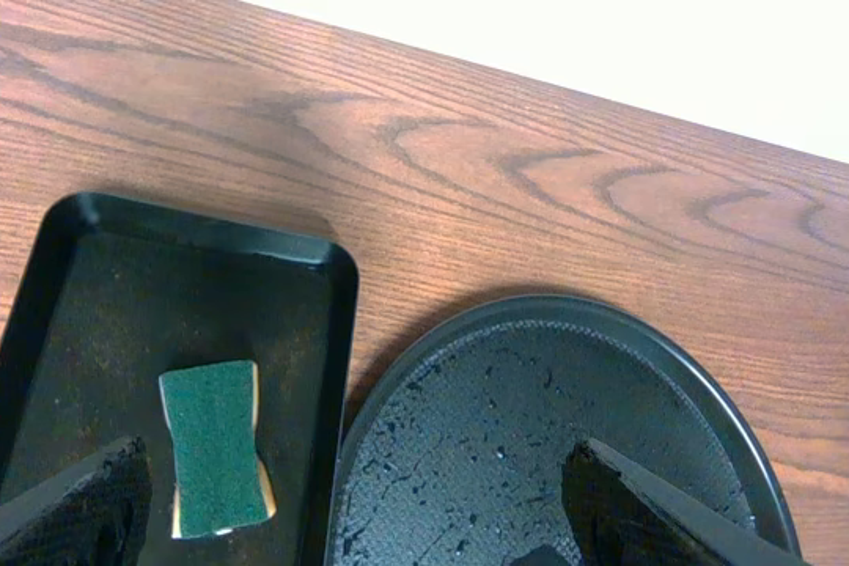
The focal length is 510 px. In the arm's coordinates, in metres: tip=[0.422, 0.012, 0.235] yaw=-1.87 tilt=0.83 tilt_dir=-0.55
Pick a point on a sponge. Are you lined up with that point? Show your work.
Sponge: at (222, 502)
Going straight down, the gripper lands at: (253, 464)
Error right in the picture ≈ -0.016 m
Error up in the picture ≈ -0.020 m
Picture right, in the arm's axes = (cos(yaw), sin(yaw)) = (cos(-1.87), sin(-1.87)) = (-0.295, -0.956)
Picture up, in the arm's axes = (-sin(yaw), cos(yaw)) = (0.956, -0.295)
Move = error right × picture right + error up × picture up = -0.016 × (-0.295, -0.956) + (-0.020) × (0.956, -0.295) = (-0.014, 0.021) m
Goal = tip + move = (0.422, 0.012) + (-0.014, 0.021) = (0.408, 0.033) m
Distance to move = √((-0.014)² + 0.021²) = 0.025 m
Lined up (within 0.02 m)? 0.025 ≥ 0.02, so no
